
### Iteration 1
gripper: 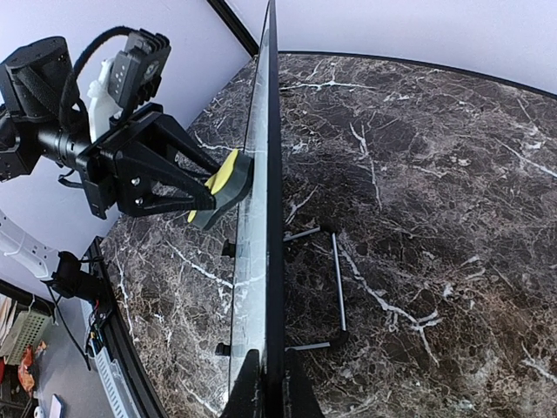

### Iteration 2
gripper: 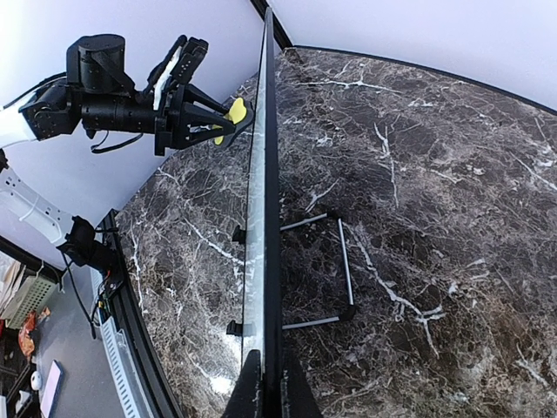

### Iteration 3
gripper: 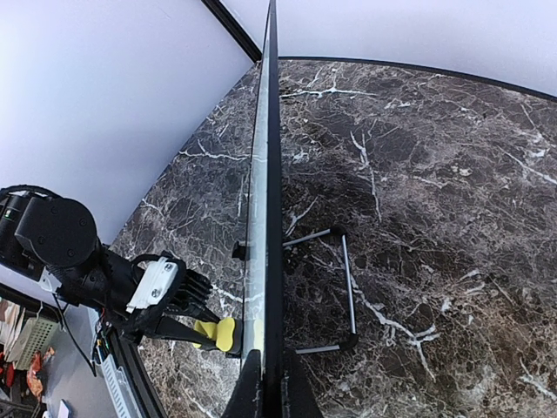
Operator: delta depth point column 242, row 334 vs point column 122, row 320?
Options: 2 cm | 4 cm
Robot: 4 cm
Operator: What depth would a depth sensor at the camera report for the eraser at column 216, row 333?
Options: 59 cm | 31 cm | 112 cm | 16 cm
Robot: 31 cm
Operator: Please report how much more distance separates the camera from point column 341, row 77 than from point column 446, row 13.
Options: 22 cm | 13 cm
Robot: 22 cm
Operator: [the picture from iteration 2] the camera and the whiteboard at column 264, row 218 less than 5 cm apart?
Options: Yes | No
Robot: No
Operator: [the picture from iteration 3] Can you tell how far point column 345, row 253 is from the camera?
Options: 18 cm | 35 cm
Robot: 35 cm
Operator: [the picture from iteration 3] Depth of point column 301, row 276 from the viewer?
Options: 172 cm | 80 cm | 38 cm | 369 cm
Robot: 38 cm
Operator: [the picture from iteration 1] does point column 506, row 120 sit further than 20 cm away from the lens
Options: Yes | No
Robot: Yes
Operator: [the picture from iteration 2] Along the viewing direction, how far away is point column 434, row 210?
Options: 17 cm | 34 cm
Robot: 34 cm
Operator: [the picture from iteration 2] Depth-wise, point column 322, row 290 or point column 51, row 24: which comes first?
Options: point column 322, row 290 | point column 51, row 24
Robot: point column 322, row 290
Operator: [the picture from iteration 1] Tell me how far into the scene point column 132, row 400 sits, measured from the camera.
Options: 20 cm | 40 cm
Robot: 40 cm
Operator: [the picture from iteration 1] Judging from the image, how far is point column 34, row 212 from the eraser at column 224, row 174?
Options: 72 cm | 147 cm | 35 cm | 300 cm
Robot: 72 cm
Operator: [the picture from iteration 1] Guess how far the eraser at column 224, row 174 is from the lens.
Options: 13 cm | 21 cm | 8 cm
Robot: 21 cm
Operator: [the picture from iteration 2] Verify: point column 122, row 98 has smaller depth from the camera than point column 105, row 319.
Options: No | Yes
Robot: Yes
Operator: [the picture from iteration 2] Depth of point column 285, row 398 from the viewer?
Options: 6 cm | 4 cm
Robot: 6 cm
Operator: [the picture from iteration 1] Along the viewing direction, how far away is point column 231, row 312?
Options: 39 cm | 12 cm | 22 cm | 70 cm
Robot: 39 cm
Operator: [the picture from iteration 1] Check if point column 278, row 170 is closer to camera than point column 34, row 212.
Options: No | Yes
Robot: Yes
